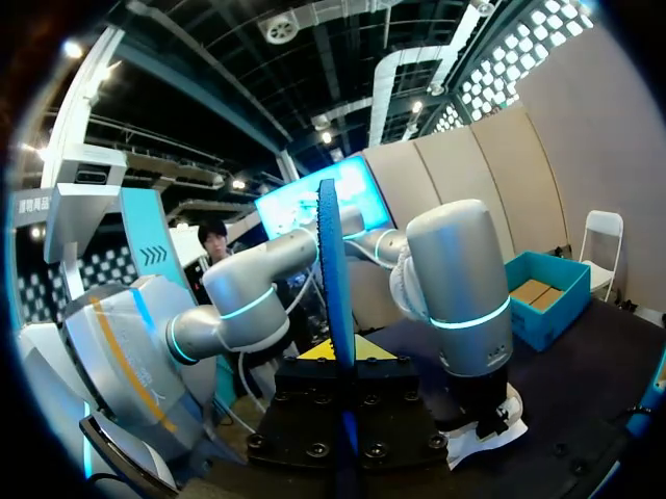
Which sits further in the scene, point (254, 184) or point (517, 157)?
point (254, 184)

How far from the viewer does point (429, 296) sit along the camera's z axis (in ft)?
0.69

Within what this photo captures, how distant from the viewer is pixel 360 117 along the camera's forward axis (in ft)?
16.90

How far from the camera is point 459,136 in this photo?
2.01 metres

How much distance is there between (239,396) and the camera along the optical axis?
2.00 metres

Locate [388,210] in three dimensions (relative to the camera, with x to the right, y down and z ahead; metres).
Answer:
(0.371, -0.414, 1.948)

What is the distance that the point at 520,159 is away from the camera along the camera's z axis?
5.635 feet

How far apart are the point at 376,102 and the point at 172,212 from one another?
581.0 centimetres

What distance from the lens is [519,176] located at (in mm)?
1806

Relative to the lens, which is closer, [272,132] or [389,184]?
[389,184]

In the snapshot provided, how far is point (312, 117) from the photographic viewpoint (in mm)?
4477

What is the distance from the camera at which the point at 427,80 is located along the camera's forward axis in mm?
4044

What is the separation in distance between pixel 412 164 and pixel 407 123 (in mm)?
5039

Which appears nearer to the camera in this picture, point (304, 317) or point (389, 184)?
point (389, 184)

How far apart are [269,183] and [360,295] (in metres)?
5.49

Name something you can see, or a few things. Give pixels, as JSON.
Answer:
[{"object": "insole", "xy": [335, 280]}]

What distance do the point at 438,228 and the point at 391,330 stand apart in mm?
879

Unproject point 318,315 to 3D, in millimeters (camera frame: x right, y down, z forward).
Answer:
(-322, 663, 2358)
